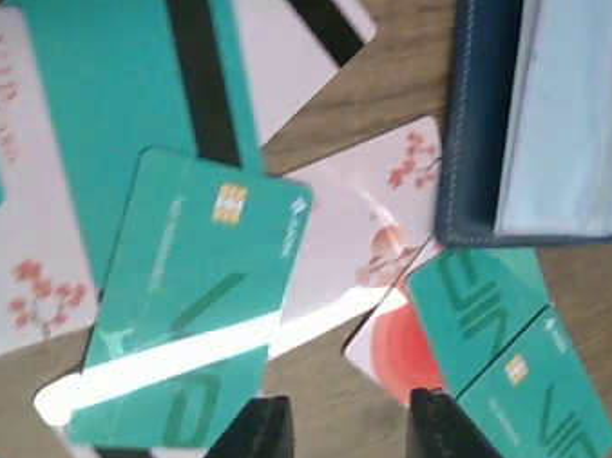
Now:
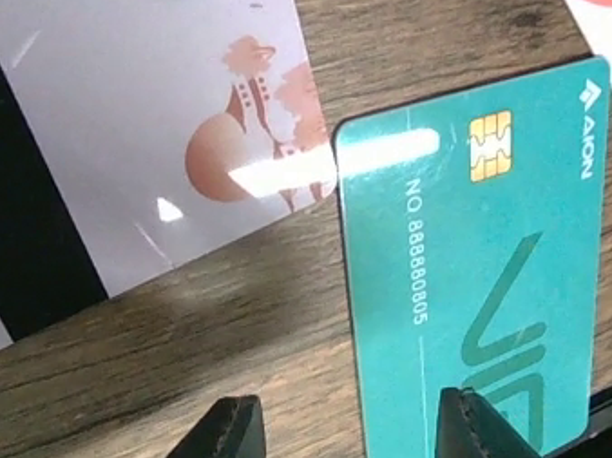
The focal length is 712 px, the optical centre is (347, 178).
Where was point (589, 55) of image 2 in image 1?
hidden
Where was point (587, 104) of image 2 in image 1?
hidden
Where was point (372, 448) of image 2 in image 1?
out of view
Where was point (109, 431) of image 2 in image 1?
out of view
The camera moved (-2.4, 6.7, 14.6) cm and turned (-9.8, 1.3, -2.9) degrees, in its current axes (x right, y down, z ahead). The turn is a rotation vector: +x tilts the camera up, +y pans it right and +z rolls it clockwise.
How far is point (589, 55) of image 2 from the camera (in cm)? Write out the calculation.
In image 1: hidden, so can't triangulate
Estimated depth ~ 12.2 cm
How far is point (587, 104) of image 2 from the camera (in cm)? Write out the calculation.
In image 1: hidden, so can't triangulate
Estimated depth ~ 12.4 cm
